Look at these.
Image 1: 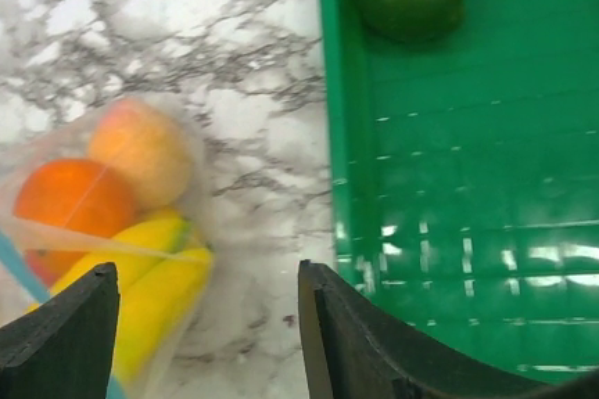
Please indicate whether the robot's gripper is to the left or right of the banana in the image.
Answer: right
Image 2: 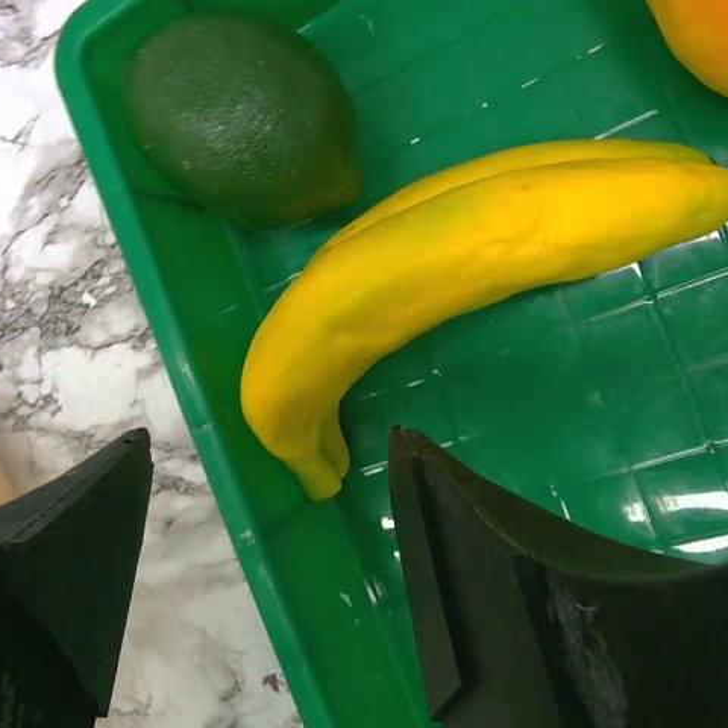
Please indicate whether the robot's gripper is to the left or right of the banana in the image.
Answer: left
